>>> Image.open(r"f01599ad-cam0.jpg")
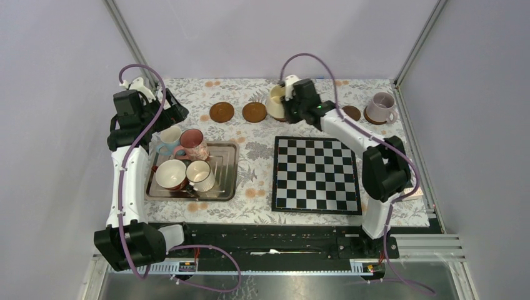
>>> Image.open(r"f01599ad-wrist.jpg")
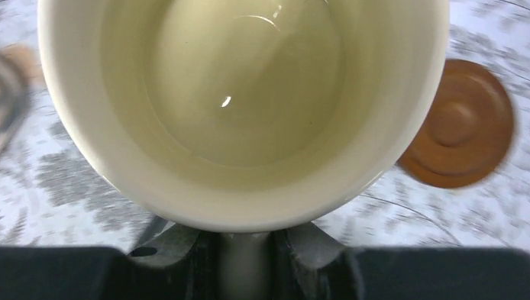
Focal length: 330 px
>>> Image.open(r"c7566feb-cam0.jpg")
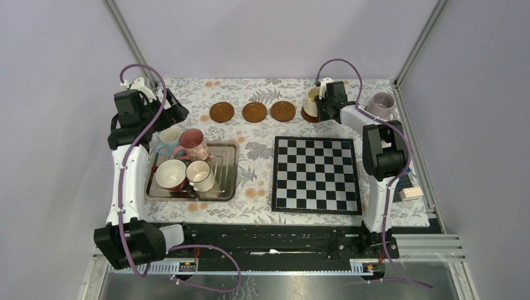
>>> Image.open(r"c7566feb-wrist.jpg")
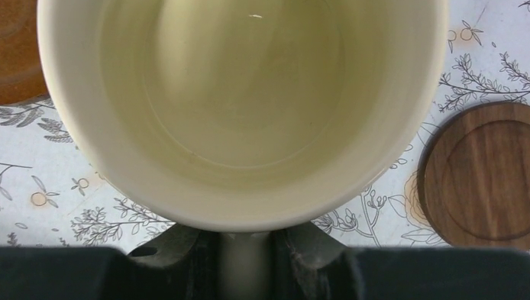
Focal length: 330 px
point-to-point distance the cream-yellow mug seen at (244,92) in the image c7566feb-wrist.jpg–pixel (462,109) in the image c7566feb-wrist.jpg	13.6cm
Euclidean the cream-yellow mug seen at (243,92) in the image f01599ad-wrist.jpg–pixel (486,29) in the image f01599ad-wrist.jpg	27.8cm
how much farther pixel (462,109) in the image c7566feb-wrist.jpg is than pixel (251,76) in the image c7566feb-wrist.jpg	5.9cm
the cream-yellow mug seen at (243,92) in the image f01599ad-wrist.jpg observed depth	12.2cm
